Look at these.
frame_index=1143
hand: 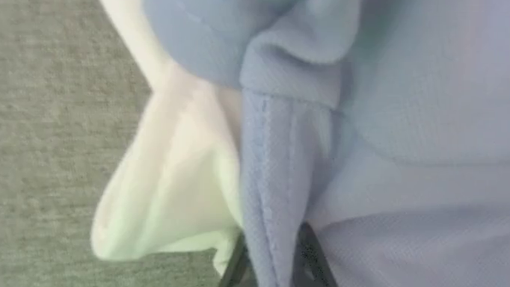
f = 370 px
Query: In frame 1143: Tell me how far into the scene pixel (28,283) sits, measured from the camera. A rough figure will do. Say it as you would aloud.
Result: Three inches
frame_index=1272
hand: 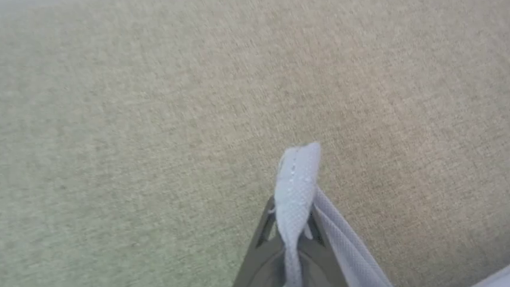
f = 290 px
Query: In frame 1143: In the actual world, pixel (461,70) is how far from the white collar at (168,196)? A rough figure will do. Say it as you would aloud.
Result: Three inches
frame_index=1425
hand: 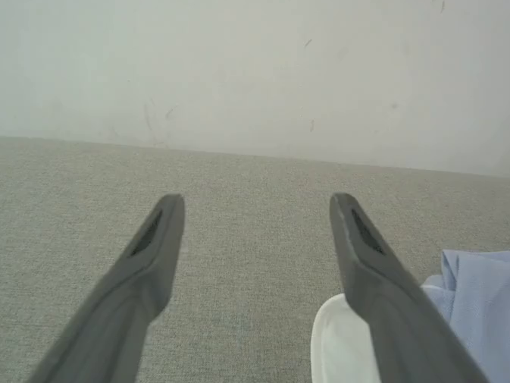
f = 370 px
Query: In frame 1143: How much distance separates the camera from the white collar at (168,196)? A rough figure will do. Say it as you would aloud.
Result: Three inches
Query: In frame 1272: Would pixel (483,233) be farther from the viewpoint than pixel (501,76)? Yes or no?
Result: No
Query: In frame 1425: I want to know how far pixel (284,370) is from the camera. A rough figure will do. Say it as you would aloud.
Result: Nine inches
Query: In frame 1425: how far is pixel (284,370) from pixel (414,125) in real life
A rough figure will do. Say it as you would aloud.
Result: Twenty inches
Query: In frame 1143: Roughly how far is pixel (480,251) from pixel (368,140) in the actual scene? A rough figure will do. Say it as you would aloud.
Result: Two inches
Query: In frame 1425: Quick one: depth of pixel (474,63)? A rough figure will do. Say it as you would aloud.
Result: Twenty-two inches
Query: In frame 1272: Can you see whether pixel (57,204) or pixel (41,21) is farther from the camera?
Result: Pixel (41,21)
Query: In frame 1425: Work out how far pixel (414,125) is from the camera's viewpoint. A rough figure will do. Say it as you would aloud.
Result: Twenty-four inches
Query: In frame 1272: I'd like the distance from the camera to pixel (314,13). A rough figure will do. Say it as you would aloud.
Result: Seven inches
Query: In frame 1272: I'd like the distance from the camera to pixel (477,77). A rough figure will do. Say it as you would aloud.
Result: Seven inches
